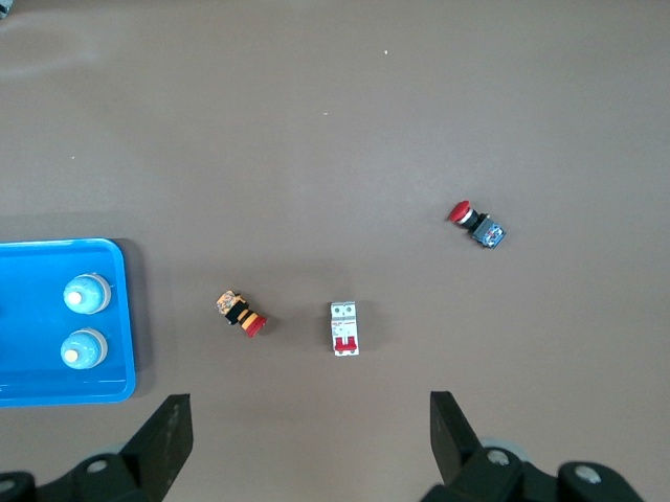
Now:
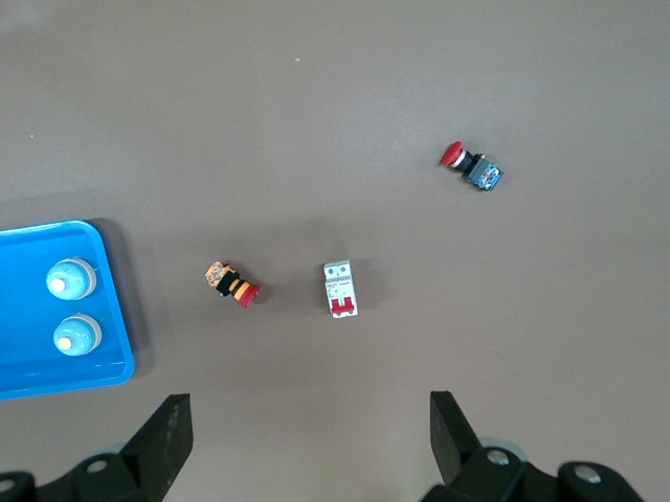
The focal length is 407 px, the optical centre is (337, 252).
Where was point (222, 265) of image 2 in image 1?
[234, 294]
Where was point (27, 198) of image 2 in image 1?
[58, 213]
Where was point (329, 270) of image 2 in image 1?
[335, 309]
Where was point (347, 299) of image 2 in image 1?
[350, 338]
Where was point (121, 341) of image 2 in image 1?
[126, 359]
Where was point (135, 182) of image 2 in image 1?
[162, 208]
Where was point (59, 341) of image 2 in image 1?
[66, 353]
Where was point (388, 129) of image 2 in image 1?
[403, 183]
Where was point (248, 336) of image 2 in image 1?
[250, 366]
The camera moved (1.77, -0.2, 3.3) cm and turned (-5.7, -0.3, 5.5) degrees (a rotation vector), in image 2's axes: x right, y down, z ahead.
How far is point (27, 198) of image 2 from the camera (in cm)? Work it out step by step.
Same point in image 1: (58, 213)
Lens distortion: small
Without the rotation = (58, 213) rotated by (5.7, 0.3, -5.5) degrees = (54, 199)
Shift in x = 54 − 27 = 27 px
Pixels from centre = 54 − 337 = -283 px
Depth = (focal length × move right − pixels from centre × move ahead) ÷ shift = (407 × 1.77 − (-283) × 3.3) ÷ 27 = (720.39 − (-933.9)) ÷ 27 = 1654.29 ÷ 27 = 61.3 cm
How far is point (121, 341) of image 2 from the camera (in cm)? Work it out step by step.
Same point in image 1: (126, 359)
Lens distortion: small
Without the rotation = (126, 359) rotated by (5.7, 0.3, -5.5) degrees = (143, 335)
Shift in x = 143 − 121 = 22 px
Pixels from centre = 143 − 337 = -194 px
Depth = (focal length × move right − pixels from centre × move ahead) ÷ shift = (407 × 1.77 − (-194) × 3.3) ÷ 22 = (720.39 − (-640.2)) ÷ 22 = 1360.59 ÷ 22 = 61.8 cm
